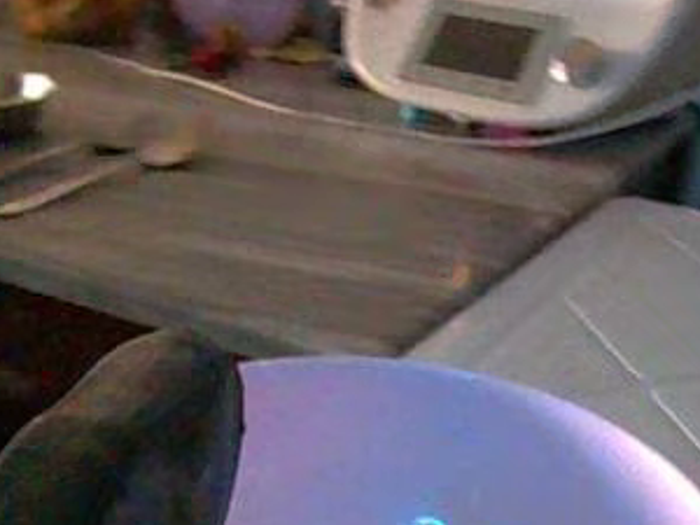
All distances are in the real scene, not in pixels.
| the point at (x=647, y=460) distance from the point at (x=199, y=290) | 32.9 centimeters. |
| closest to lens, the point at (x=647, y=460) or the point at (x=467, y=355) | The point at (x=647, y=460). |
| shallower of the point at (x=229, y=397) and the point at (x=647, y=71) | The point at (x=229, y=397). |
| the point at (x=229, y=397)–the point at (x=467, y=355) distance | 33.6 centimeters. |
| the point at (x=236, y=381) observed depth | 10.1 centimeters. |
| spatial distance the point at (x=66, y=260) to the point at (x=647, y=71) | 40.6 centimeters. |
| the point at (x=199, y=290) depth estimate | 49.2 centimeters. |
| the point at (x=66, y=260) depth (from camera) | 53.2 centimeters. |
